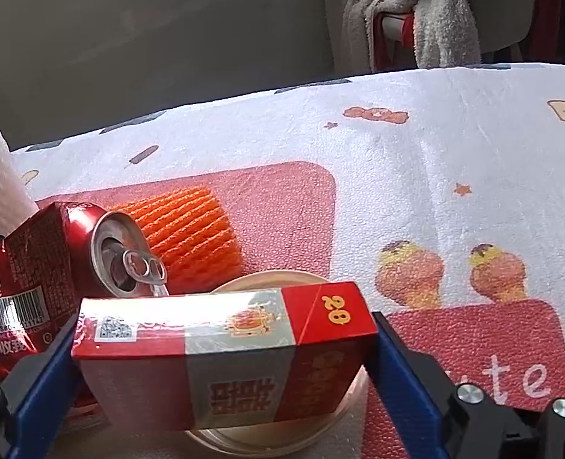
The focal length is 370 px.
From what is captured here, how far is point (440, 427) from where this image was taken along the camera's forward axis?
0.068m

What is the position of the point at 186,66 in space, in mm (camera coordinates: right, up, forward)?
(-281, 498, 1023)

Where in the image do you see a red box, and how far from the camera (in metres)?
(228, 359), 0.096 metres

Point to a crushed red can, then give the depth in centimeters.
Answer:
(47, 281), 15.0 centimeters

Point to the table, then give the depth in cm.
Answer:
(499,172), 21.5 cm

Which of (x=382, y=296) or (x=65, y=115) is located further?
(x=65, y=115)

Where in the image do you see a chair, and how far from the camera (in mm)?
[505, 0], 602 mm

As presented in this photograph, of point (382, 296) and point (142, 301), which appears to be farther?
point (382, 296)

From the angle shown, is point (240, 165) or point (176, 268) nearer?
point (176, 268)

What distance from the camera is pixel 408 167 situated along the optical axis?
243 millimetres

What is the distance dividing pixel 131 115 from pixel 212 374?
1133 millimetres

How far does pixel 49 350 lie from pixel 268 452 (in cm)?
9.3

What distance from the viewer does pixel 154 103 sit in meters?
1.063

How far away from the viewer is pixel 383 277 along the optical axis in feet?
0.602

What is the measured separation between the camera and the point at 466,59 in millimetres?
624

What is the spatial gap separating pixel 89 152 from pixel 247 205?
0.952 feet

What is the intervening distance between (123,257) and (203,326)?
0.213ft

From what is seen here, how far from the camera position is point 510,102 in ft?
0.897

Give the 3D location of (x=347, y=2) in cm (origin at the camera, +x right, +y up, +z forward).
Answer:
(20.0, 61.7, 87.4)

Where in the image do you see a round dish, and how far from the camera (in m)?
[276,437], 0.131 m

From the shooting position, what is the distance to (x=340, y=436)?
0.129m

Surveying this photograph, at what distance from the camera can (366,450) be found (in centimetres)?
12.2
